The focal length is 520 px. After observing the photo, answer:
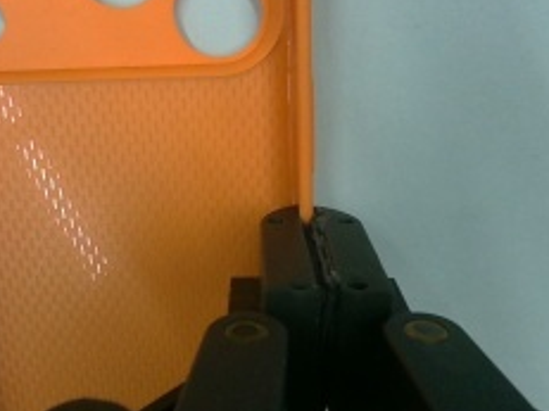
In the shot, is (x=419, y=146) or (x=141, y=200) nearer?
(x=141, y=200)

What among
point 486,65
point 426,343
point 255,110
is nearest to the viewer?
point 426,343

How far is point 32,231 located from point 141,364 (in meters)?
0.03

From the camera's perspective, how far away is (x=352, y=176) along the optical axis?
4.37 inches

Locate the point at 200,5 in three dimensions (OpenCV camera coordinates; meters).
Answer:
(-0.014, -0.039, 0.101)

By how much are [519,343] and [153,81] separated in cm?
10.2

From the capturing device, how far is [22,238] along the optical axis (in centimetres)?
8.9

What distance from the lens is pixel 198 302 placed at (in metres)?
0.10

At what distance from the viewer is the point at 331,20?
10.5cm

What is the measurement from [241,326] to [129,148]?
3.8 centimetres

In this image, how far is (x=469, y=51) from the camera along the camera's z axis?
0.11 m

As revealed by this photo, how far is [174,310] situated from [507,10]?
0.298 feet

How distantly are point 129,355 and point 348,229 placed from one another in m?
0.05

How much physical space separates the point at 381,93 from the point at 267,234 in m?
0.04

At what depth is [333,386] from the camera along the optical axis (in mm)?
76

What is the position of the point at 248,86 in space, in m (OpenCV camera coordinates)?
(-0.005, -0.021, 0.092)

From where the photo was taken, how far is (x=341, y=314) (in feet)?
0.24

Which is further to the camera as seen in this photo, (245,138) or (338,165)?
(338,165)

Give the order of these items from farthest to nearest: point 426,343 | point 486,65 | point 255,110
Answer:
1. point 486,65
2. point 255,110
3. point 426,343

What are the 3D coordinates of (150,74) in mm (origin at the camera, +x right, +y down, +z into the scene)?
(-21, -22, 86)

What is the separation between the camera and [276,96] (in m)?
0.10

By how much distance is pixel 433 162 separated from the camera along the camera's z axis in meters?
0.11

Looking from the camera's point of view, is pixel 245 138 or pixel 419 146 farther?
pixel 419 146
